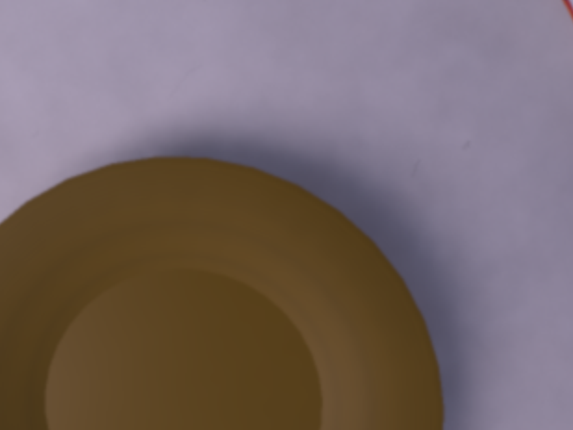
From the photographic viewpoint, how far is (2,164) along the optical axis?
187mm

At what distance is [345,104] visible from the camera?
199 millimetres

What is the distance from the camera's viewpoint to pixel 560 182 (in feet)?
0.675

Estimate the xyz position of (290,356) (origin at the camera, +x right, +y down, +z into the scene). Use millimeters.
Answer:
(1, 58, 193)

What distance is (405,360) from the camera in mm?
184

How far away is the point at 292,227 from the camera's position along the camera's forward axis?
0.182 metres

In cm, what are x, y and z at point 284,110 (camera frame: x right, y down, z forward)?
(-0.2, -4.2, 19.7)

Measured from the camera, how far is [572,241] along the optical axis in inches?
8.12

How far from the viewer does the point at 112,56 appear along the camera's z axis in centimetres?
19.1

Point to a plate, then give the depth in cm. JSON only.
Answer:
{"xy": [186, 408], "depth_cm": 19.0}

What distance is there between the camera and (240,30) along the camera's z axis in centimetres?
19.5
